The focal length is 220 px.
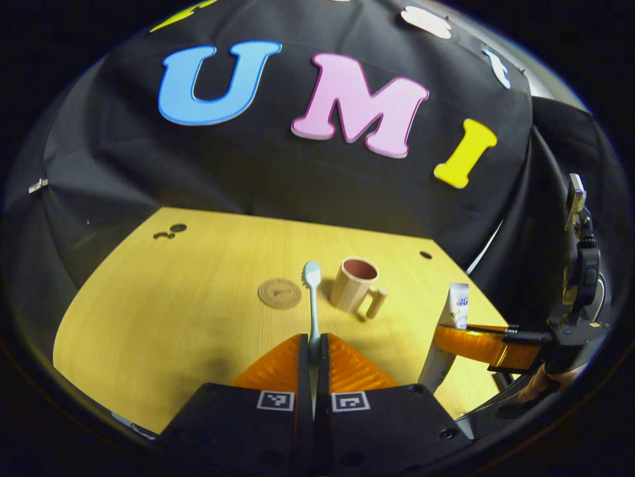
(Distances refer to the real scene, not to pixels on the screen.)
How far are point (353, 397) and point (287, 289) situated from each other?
1.350 feet

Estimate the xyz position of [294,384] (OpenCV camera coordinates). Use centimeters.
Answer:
(-1.0, 7.6, 7.5)

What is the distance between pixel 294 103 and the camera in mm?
439

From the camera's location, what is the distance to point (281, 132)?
1.647 feet

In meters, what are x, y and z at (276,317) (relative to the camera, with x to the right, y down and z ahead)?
(-0.079, 0.174, 0.380)

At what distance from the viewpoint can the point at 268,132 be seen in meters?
0.49

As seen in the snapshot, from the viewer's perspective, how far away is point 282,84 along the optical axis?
0.39 metres

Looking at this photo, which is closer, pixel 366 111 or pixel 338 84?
pixel 338 84

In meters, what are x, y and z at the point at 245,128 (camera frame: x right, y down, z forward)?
(-0.193, -0.337, 0.474)

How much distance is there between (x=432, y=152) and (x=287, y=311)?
2.181 ft

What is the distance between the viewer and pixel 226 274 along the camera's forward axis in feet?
1.51

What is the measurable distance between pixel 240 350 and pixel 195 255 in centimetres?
31.9

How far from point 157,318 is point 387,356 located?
45.9cm

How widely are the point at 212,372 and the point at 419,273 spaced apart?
24.94 inches

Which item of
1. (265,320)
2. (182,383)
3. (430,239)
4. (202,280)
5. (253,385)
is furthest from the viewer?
(430,239)

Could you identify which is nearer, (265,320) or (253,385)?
(253,385)

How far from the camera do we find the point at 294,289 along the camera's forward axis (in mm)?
466

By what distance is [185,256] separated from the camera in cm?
47.5

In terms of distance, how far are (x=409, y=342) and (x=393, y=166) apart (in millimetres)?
557

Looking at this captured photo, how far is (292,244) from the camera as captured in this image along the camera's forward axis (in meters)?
0.64

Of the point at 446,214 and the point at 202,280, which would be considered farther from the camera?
the point at 446,214

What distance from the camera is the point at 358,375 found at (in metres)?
0.08

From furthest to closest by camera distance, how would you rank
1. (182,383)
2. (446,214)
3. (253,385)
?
(446,214) → (182,383) → (253,385)
